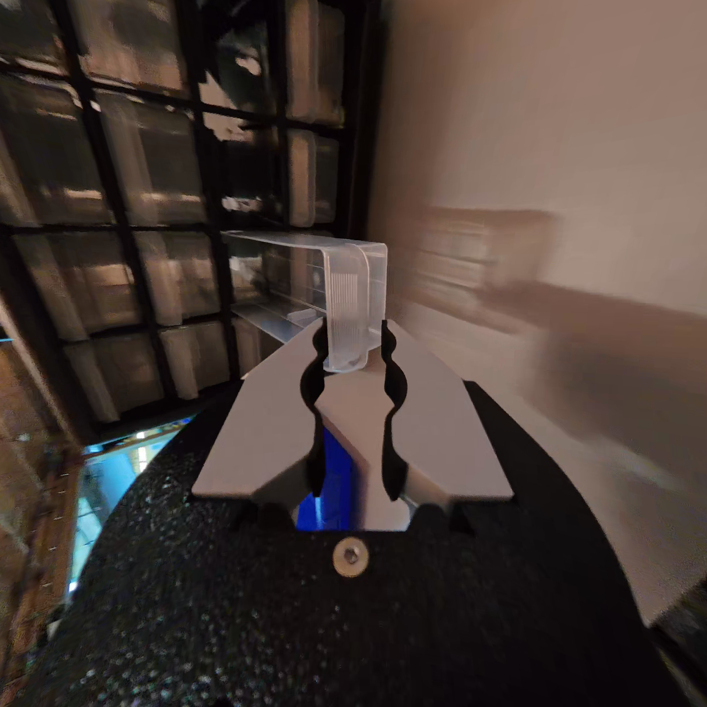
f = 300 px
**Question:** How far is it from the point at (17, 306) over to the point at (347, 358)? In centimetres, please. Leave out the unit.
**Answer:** 16.1

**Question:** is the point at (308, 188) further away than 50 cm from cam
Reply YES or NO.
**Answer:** NO

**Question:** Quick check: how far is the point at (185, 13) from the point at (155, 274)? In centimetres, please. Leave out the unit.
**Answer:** 12.3

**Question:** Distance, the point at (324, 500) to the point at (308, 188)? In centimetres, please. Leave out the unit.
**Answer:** 29.2

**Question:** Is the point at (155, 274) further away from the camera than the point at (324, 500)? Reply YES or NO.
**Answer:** NO

